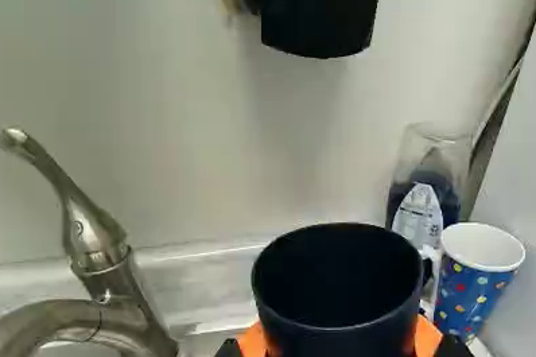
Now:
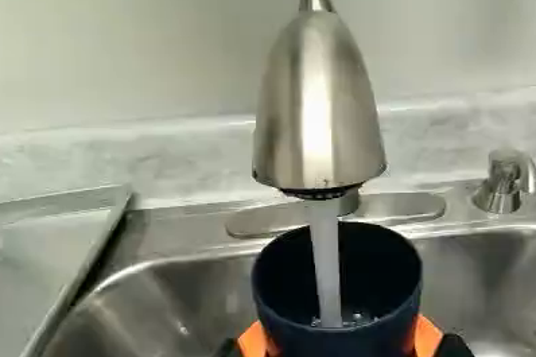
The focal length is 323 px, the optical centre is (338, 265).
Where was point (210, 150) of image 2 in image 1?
[14, 300]
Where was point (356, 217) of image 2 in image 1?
out of view
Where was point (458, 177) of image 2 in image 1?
hidden
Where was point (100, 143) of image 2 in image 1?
out of view
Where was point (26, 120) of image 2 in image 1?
out of view
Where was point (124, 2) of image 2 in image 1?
out of view
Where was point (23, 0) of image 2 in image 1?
out of view
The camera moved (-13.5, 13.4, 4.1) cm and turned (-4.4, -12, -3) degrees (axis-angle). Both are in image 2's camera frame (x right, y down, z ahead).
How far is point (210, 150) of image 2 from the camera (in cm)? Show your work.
In image 1: (14, 300)
Lens distortion: too large to triangulate
Depth ≈ 39.9 cm
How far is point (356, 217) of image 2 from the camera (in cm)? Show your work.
In image 1: out of view, so can't triangulate
Depth ≈ 36.2 cm
